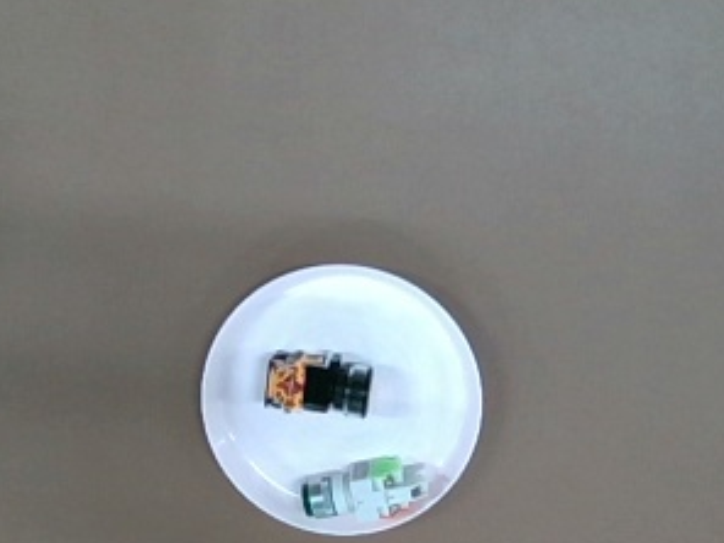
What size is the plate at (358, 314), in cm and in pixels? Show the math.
Physical size: about 18.5 cm
Edges: (201, 399), (480, 399)
Size in the image = 480 - 201 = 279 px
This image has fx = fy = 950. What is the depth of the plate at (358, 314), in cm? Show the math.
Distance = focal length * physical size / size in the image = 950 * 18.5 / 279 = 63.0 cm
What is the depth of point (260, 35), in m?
0.583
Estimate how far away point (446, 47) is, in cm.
57.9
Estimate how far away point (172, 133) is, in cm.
60.0
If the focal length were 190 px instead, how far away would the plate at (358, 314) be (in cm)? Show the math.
Distance = focal length * physical size / size in the image = 190 * 18.5 / 279 = 12.6 cm
